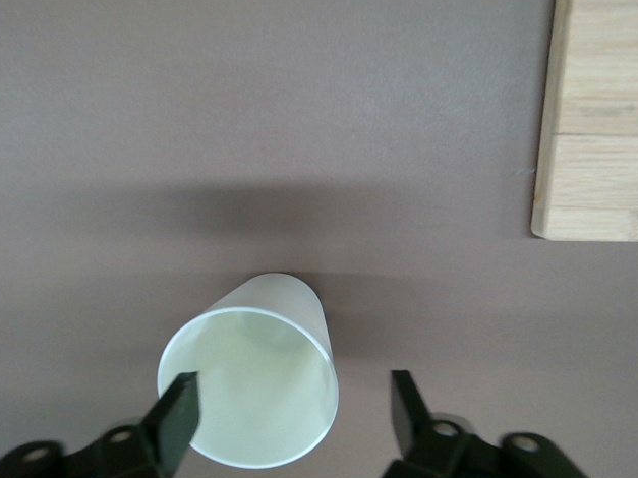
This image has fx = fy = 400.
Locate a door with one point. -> no door in view
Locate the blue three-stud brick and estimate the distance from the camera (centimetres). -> not visible
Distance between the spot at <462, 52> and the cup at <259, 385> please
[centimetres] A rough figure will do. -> 20 cm
